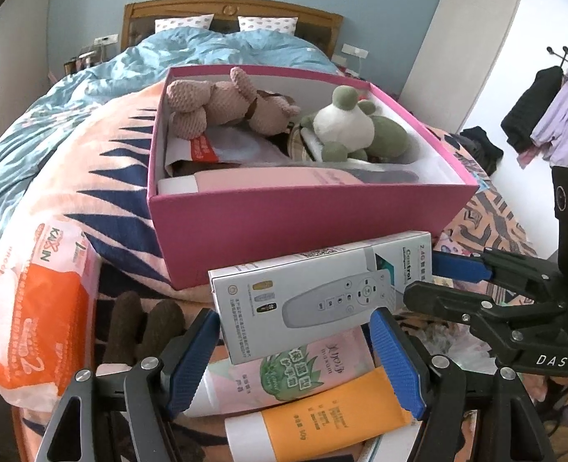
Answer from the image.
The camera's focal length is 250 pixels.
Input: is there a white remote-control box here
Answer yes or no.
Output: yes
